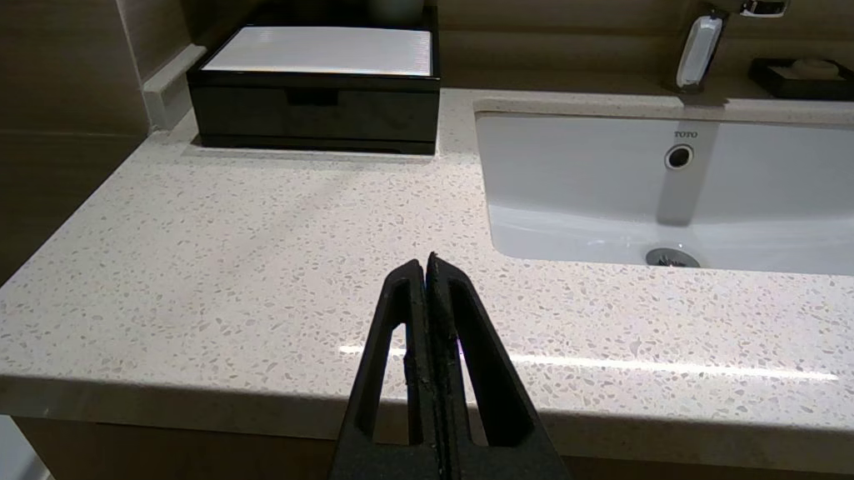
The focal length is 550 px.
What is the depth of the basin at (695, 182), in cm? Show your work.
True size ≈ 15.0 cm
Edges: (692, 255), (698, 121)
Size in pixels = √((698 - 692)² + (255 - 121)²) = 134 px
Depth = focal length × true size / size in pixels = 550 × 15.0 / 134 = 61.6 cm
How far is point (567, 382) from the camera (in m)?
0.286
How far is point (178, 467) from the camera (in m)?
0.357
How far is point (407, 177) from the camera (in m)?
0.458
